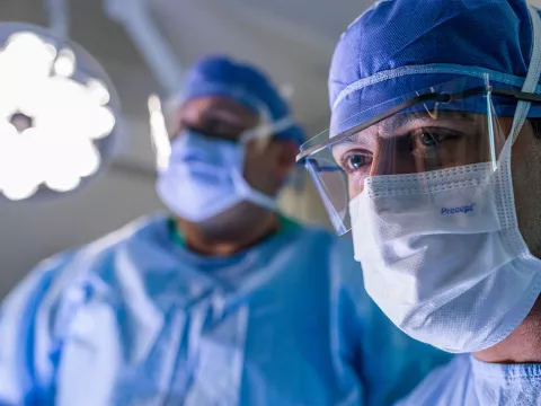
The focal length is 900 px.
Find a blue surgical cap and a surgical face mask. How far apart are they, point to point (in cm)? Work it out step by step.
Blue surgical cap: pixel (239, 89), depth ≈ 151.4 cm
Surgical face mask: pixel (206, 177), depth ≈ 146.4 cm
Gap across the image ≈ 15.7 cm
Depth gap = 151.4 - 146.4 = 5.0 cm
Straight-line distance = √(gap across the image² + depth gap²) = √(15.7² + 5.0²) = 16.5 cm
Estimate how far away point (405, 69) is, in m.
1.047
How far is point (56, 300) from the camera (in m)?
1.461
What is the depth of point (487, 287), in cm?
101.1
